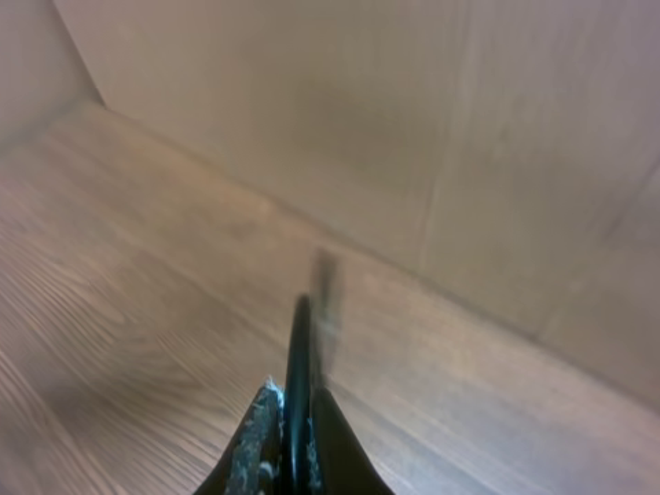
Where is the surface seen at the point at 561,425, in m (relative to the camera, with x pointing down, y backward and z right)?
(0.172, -0.442, 0.223)

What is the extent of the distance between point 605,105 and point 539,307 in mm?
227

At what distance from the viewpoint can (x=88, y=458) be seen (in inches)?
17.47

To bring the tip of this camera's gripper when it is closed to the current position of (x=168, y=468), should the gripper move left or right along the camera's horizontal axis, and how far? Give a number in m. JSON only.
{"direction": "left", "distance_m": 0.156}

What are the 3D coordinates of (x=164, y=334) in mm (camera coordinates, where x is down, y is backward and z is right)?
(105, -525, -199)

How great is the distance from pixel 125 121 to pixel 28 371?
0.473 m

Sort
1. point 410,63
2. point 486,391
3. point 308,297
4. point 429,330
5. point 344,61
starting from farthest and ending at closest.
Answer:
1. point 308,297
2. point 429,330
3. point 486,391
4. point 344,61
5. point 410,63

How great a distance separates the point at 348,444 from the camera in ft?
0.223

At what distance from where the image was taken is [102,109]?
820 millimetres

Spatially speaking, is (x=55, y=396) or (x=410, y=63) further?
(x=55, y=396)

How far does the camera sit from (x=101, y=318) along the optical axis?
543 mm

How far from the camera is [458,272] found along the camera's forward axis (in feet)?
1.635

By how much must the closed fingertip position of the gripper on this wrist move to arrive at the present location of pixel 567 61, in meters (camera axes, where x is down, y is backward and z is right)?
(-0.151, -0.191, 0.154)

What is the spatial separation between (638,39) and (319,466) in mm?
299

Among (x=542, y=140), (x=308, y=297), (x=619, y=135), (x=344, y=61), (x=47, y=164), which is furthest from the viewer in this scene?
(x=47, y=164)

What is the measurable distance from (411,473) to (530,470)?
4.24 inches

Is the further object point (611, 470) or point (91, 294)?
point (91, 294)

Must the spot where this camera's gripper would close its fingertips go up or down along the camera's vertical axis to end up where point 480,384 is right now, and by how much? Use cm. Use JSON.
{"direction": "down", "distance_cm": 10.7}

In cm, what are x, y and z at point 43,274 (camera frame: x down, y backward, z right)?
(3.7, -59.1, -39.6)

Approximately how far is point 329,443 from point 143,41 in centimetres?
64.6

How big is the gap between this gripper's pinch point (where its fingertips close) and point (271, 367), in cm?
41.5

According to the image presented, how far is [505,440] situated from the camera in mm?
436

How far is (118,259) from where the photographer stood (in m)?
0.600

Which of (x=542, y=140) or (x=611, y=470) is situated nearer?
(x=542, y=140)

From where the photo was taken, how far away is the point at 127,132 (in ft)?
2.526

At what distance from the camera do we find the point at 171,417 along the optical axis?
0.465 m

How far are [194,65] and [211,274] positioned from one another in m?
0.264
